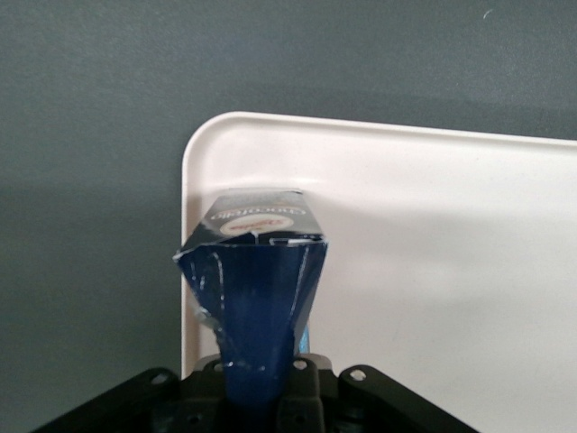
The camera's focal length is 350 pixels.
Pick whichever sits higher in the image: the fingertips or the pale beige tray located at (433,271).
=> the pale beige tray located at (433,271)
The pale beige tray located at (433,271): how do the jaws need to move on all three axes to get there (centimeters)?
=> right 10 centimeters, up 1 centimeter, forward 6 centimeters
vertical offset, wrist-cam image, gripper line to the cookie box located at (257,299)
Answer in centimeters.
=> up 4 centimeters
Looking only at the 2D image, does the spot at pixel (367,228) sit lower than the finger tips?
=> no
